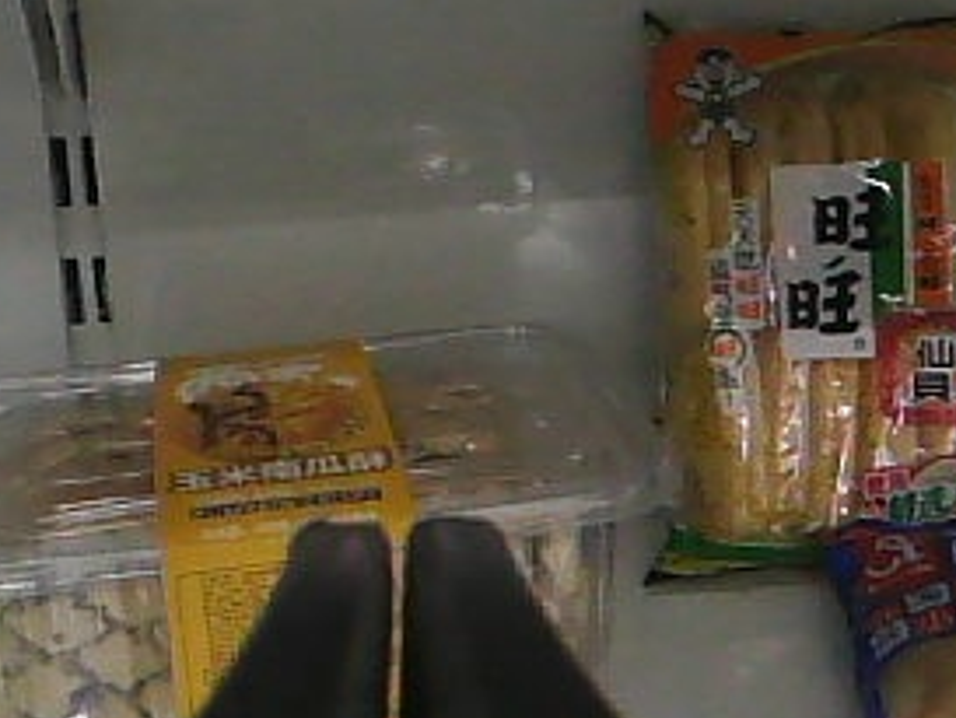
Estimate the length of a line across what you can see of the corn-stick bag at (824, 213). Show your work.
True size ≈ 18.2 cm
Opposite edges: (820, 33), (831, 530)
Size in the image = √((831 − 820)² + (530 − 33)²) = 497 px
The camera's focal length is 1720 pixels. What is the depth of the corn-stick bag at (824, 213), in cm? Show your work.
Depth = focal length × true size / size in the image = 1720 × 18.2 / 497 = 63.0 cm
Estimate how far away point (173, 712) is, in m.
0.512
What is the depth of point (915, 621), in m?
0.535
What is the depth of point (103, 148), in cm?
67.5
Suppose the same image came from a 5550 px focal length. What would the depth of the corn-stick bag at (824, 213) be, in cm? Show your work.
Depth = focal length × true size / size in the image = 5550 × 18.2 / 497 = 203.2 cm
